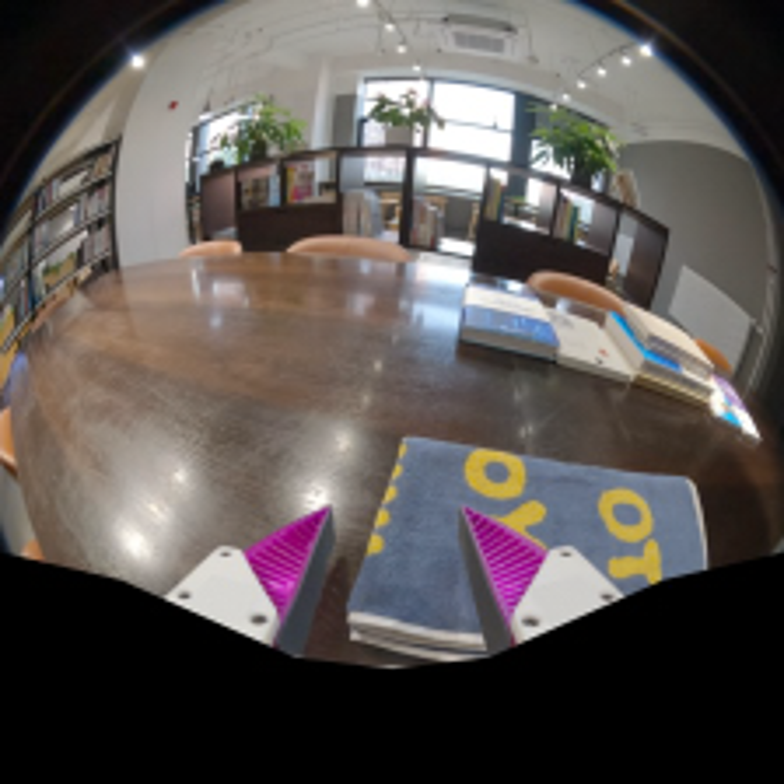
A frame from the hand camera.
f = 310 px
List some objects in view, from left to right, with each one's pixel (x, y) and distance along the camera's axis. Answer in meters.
- dark wooden bookshelf: [288, 218], 1.518 m
- book: [299, 176], 1.394 m
- orange chair: [323, 243], 0.838 m
- book: [491, 316], 0.452 m
- folded blue towel: [540, 526], 0.195 m
- book: [586, 344], 0.444 m
- orange chair: [589, 292], 0.741 m

